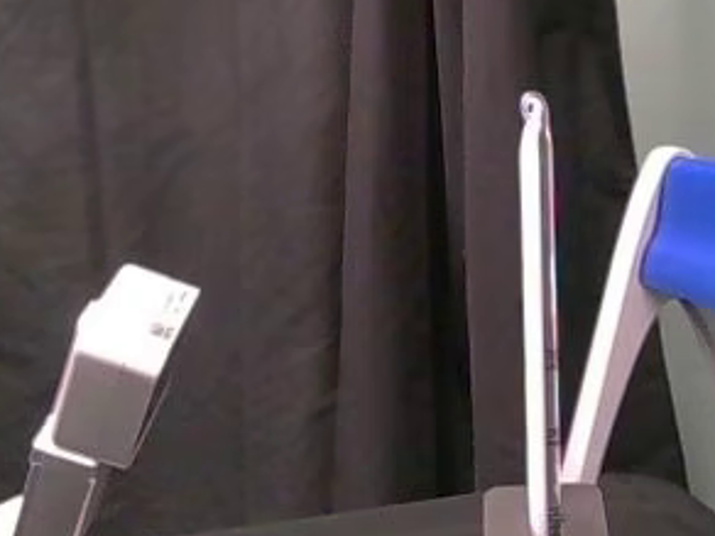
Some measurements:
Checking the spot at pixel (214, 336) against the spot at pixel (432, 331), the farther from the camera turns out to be the spot at pixel (214, 336).
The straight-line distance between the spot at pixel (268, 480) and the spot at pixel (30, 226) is 1.4 feet.
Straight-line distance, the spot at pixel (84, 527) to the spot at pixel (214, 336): 3.0 feet.
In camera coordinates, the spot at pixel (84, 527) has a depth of 1.0 feet.
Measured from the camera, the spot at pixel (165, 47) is 3.9 feet away.
